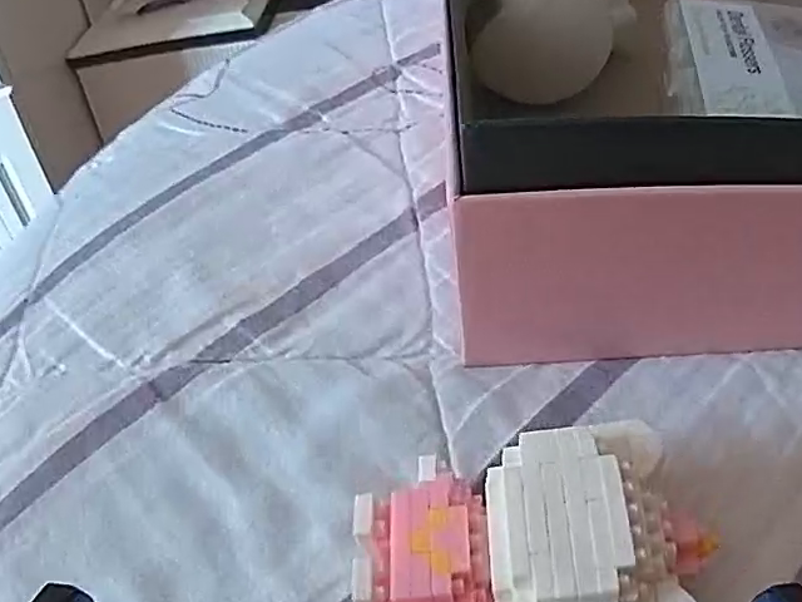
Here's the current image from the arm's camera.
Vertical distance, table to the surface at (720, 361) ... 0 centimetres.
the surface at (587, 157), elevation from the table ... 5 centimetres.
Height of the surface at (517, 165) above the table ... 5 centimetres.
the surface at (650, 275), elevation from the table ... 2 centimetres.
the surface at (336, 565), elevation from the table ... 0 centimetres.
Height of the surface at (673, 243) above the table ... 3 centimetres.
